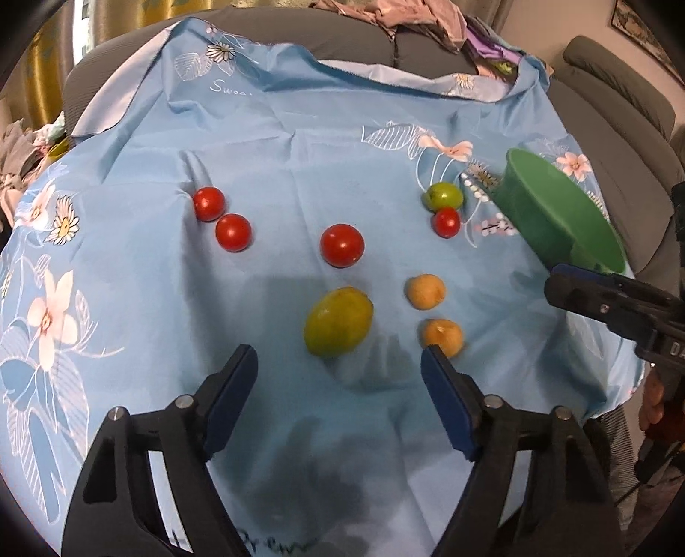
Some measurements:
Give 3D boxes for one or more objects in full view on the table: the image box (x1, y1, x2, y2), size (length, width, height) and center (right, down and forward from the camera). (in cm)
- green lime: [304, 287, 374, 358], [4.1, 3.0, 3.0], [-0.4, 2.9, 14.9] cm
- small orange fruit: [406, 274, 447, 311], [2.6, 2.1, 2.2], [5.8, 1.2, 17.8] cm
- red cherry tomato: [215, 214, 252, 252], [2.6, 2.1, 2.1], [-8.0, -3.1, 17.9] cm
- red cherry tomato: [320, 224, 364, 268], [2.8, 2.4, 2.4], [-0.1, -2.0, 18.6] cm

